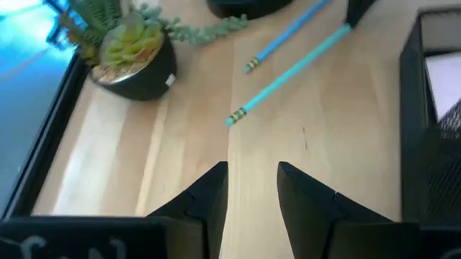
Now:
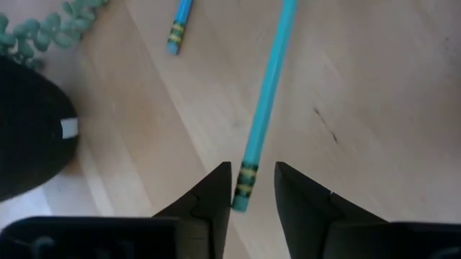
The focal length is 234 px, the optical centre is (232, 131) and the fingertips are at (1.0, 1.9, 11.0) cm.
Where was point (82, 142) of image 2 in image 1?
[168, 92]
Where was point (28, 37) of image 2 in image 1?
[180, 32]
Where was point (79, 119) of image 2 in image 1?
[175, 79]
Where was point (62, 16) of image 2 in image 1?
[200, 31]
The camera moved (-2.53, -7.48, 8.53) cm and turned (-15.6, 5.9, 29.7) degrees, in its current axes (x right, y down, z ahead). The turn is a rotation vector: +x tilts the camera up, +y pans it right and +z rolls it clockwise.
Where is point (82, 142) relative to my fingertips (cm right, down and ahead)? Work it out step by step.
Same point in image 1: (168, 92)
Lens distortion: small
With the camera's turn undone = (168, 92) rotated by (15.6, -5.9, -29.7) degrees = (107, 71)
Disparity in y = 71 - 142 = -71 px
Pixels from centre = 71 - 131 = -60 px
Depth = (focal length * move down - pixels from centre * move ahead) / disparity = (234 * (-7.48) - (-60) * 8.53) / (-71) = (-1750.32 - (-511.8)) / (-71) = -1238.52 / (-71) = 17.4 cm
Right of the camera ≈ -11.3 cm
Down from the camera ≈ 0.8 cm
Offset = (right, down, depth) - fingertips = (-11.3, 0.8, 17.4) - (1.0, 1.9, 11.0) = (-12.3, -1.1, 6.4) cm
Between the fingers? no
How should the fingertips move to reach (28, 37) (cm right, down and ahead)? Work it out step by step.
Same point in image 1: (180, 32)
Lens distortion: small
With the camera's turn undone = (180, 32) rotated by (15.6, -5.9, -29.7) degrees = (75, -2)
Disparity in x = 75 - 28 = 47 px
Pixels from centre = 75 - 232 = -157 px
Depth = (focal length * move right - pixels from centre * move ahead) / disparity = (234 * (-2.53) - (-157) * 8.53) / 47 = (-592.02 - (-1339.21)) / 47 = 747.19 / 47 = 15.9 cm
Right of the camera ≈ -14.1 cm
Down from the camera ≈ -6.5 cm
Offset = (right, down, depth) - fingertips = (-14.1, -6.5, 15.9) - (1.0, 1.9, 11.0) = (-15.1, -8.4, 4.9) cm
Between the fingers? no
